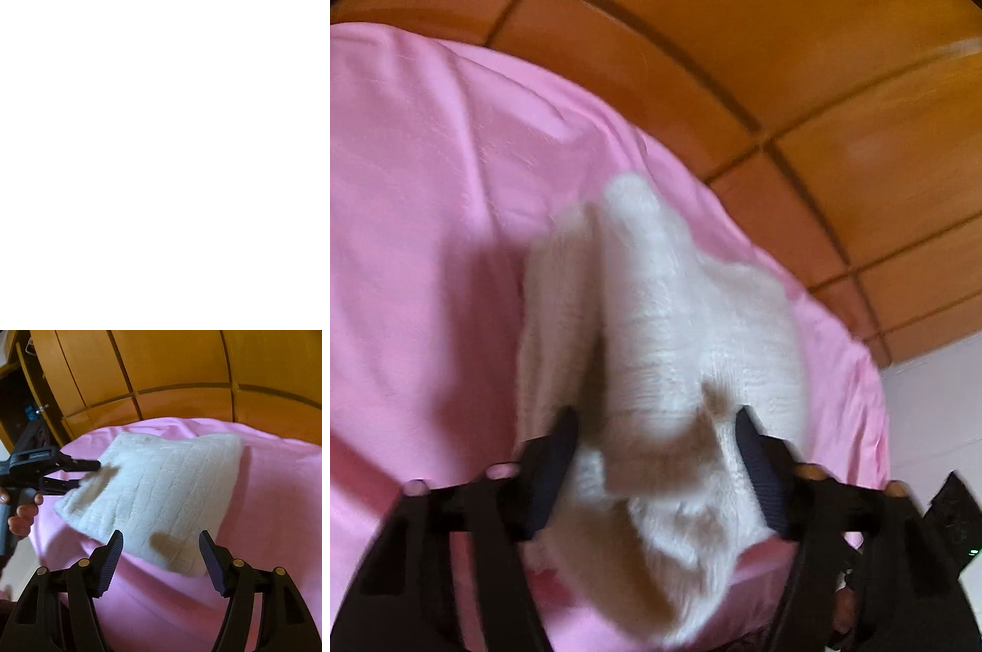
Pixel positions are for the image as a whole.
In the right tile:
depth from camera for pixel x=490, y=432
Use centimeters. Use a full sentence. Pixel x=490, y=432 sits 13.6 centimeters from the camera.
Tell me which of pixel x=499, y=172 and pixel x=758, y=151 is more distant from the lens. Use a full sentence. Of pixel x=499, y=172 and pixel x=758, y=151, the camera is farther from pixel x=758, y=151.
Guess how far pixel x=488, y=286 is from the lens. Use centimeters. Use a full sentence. The image puts pixel x=488, y=286 at a depth of 16.2 centimeters.
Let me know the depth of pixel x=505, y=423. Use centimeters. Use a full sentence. As far as I can tell, pixel x=505, y=423 is 14.4 centimeters from the camera.
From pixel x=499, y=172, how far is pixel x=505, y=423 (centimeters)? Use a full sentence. Measured in 3D, the distance from pixel x=499, y=172 to pixel x=505, y=423 is 17.5 centimeters.
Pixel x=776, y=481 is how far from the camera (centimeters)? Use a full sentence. Pixel x=776, y=481 has a depth from the camera of 7.4 centimeters.
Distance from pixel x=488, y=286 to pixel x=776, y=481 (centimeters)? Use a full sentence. Going straight from pixel x=776, y=481 to pixel x=488, y=286 covers 17.3 centimeters.
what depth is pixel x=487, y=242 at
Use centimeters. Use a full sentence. The camera depth at pixel x=487, y=242 is 16.8 centimeters.
